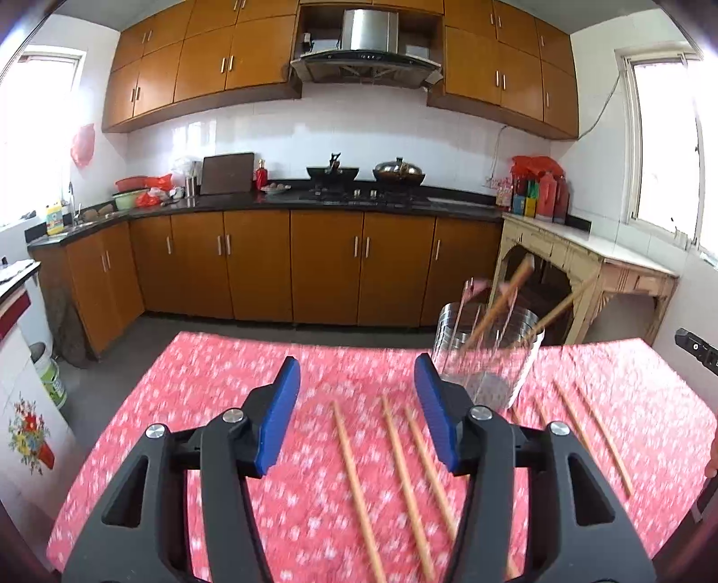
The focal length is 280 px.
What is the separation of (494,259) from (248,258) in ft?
4.564

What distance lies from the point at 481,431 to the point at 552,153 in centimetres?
253.4

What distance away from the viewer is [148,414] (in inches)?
10.59

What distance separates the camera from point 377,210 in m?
1.346

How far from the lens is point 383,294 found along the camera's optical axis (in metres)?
1.550

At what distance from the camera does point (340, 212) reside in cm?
134.8

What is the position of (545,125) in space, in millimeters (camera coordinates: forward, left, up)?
(1340, -1299, 1157)

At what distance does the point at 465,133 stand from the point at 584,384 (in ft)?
6.180

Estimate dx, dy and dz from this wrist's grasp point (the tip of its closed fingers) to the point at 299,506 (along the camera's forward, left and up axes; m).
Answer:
(0.080, 0.059, -0.179)

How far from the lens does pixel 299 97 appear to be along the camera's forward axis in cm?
152.0

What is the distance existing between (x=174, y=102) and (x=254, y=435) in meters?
2.030

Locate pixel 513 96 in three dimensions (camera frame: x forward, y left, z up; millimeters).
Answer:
(1222, -986, 1243)

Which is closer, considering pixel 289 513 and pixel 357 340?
pixel 289 513

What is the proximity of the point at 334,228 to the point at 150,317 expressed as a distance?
56.40 inches

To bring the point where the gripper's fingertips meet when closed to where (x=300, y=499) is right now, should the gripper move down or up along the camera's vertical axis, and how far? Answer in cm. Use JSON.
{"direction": "down", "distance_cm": 17.6}

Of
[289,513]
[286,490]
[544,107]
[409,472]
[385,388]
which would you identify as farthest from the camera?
[544,107]

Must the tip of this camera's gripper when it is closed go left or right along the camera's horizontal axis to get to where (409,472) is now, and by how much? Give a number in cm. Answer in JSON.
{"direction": "right", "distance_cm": 5.7}

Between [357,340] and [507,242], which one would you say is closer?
[507,242]

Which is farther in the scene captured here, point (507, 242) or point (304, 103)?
point (304, 103)

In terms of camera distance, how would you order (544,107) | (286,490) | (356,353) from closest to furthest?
(286,490) < (356,353) < (544,107)

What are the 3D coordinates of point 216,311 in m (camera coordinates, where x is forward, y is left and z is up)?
(1.567, 0.886, -0.122)

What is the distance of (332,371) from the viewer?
16.20 inches

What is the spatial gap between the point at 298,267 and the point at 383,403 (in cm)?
119.4

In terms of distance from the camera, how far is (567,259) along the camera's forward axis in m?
0.819

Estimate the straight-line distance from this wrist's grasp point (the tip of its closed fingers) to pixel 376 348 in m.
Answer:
1.421

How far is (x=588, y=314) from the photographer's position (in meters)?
0.713

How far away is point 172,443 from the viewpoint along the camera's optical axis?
6.3 cm
